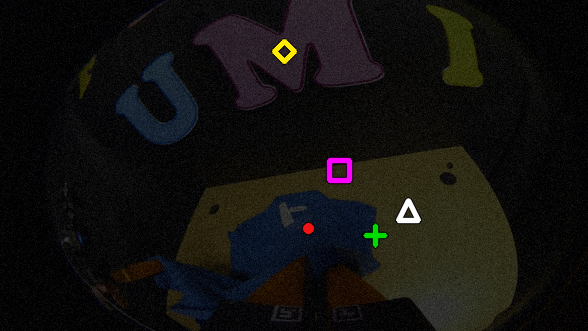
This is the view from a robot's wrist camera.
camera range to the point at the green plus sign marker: 0.369 m
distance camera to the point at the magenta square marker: 0.591 m
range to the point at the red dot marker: 0.454 m
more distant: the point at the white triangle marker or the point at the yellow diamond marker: the point at the white triangle marker
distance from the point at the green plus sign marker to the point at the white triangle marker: 0.116 m
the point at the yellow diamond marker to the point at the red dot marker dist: 0.486 m
